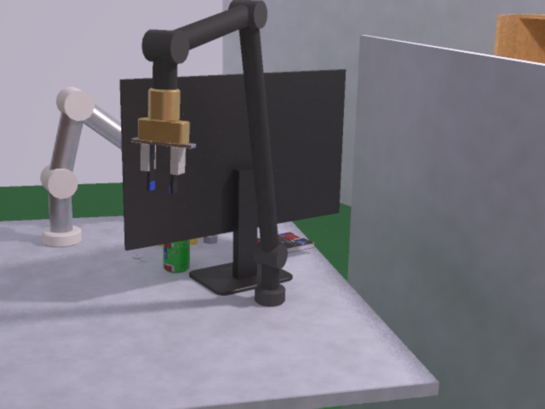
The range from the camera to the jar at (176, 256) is 1.91 metres.
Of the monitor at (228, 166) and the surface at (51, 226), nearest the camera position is the monitor at (228, 166).
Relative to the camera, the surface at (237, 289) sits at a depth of 1.81 metres.
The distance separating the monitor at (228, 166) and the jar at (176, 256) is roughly 0.28 metres.
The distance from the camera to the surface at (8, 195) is 6.18 metres.
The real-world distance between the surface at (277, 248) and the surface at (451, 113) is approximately 0.55 metres.
